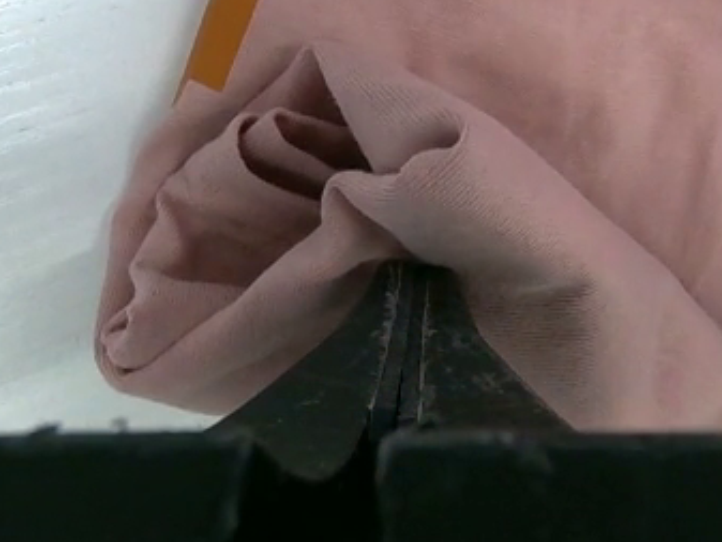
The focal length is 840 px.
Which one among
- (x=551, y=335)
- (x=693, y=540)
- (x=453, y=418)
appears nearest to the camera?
(x=693, y=540)

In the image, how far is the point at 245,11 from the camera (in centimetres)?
15.4

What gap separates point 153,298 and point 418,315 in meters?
0.062

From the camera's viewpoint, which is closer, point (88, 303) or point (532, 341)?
point (532, 341)

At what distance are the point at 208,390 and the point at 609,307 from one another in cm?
7.3

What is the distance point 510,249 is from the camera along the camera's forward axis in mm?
136

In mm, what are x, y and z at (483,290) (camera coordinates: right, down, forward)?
(21, 3, 141)

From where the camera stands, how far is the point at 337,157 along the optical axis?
0.526ft

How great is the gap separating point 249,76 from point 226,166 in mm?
19

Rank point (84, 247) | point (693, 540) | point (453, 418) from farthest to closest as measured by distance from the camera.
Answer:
1. point (84, 247)
2. point (453, 418)
3. point (693, 540)

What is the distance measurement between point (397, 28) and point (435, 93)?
0.092 ft

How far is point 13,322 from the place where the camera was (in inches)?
6.75

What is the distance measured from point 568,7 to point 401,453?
15.2cm

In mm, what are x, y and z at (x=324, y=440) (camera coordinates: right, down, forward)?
(-3, 15, 76)

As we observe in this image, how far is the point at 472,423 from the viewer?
79 millimetres

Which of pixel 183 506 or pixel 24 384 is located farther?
pixel 24 384

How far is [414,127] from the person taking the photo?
5.45 inches

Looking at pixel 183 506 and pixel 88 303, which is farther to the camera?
pixel 88 303

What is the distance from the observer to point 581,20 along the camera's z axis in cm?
16.9

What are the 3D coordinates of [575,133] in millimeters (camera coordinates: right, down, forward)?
(47, -30, 179)

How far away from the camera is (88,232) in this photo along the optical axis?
0.168 metres

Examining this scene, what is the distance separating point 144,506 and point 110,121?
0.138m

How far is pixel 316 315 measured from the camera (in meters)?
0.147
